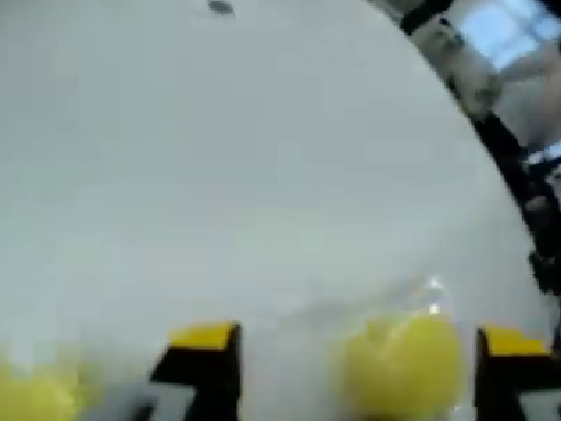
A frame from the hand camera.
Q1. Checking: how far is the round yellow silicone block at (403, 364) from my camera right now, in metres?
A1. Estimated at 0.135 metres.

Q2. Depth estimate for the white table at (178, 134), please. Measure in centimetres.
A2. 18.7 centimetres from the camera.

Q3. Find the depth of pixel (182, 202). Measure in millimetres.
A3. 167 millimetres.

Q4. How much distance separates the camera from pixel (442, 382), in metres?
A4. Somewhere near 0.138 metres.

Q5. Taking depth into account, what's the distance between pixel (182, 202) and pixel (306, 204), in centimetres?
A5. Straight line: 9.0 centimetres.

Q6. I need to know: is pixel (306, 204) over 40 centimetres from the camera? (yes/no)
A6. no

